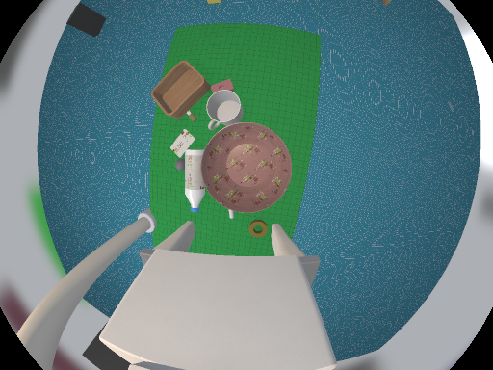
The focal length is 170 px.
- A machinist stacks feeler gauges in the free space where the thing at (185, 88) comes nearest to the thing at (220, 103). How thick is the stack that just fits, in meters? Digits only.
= 0.062
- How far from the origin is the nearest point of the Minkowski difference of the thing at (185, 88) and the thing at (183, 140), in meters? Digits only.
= 0.043
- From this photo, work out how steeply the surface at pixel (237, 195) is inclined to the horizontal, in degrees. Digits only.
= 50
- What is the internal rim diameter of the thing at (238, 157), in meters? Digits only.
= 0.241
